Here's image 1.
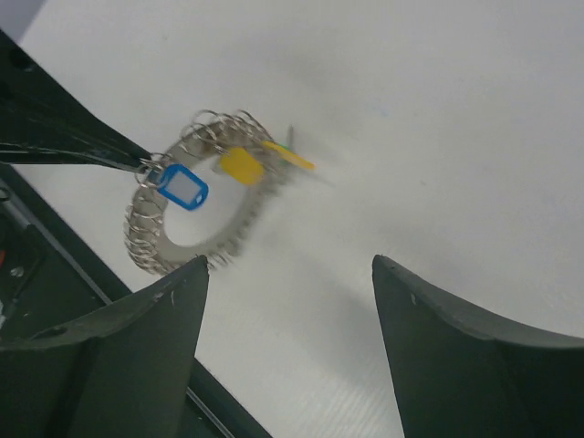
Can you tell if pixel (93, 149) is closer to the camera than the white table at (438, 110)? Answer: Yes
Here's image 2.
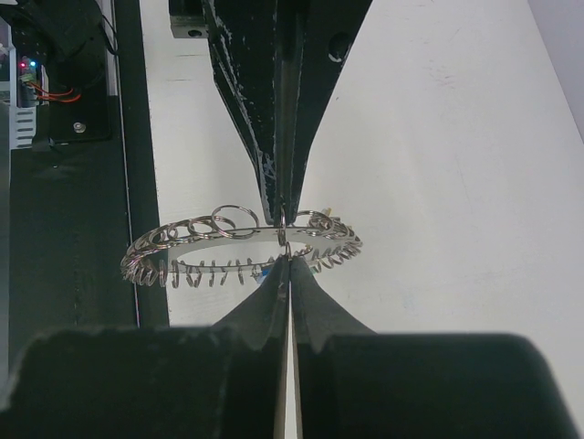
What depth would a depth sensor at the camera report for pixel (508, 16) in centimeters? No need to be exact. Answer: 66 centimeters
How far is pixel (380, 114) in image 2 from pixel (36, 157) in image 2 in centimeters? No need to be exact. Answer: 48 centimeters
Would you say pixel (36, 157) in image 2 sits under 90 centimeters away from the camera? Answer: Yes
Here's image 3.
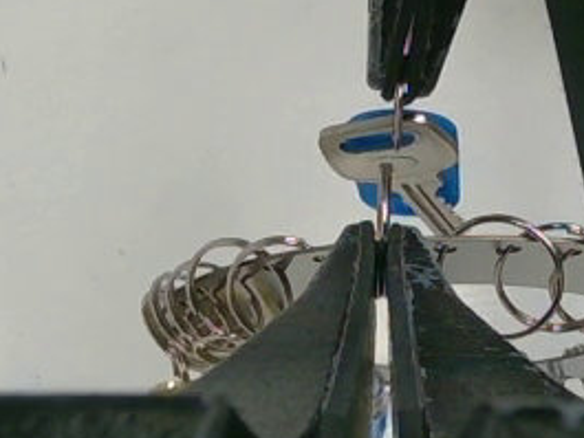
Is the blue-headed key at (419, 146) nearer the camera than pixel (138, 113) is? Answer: Yes
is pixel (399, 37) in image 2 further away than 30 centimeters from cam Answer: Yes
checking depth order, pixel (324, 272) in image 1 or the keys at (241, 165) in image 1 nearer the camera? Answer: The keys at (241, 165) in image 1
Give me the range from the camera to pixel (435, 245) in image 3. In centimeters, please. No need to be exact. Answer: 16 centimeters
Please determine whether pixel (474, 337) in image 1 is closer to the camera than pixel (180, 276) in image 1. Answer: Yes
